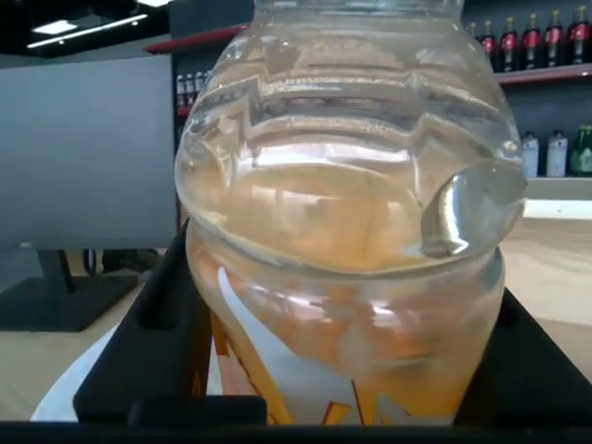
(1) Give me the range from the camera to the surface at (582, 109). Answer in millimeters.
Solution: Approximately 1648 mm
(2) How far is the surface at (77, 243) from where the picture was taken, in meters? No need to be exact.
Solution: Approximately 0.59 m
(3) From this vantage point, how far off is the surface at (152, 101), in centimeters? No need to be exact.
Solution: Approximately 56 cm
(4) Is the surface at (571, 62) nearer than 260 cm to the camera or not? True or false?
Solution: True
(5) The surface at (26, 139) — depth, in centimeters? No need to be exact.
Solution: Approximately 57 cm
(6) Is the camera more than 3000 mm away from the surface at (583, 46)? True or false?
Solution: False
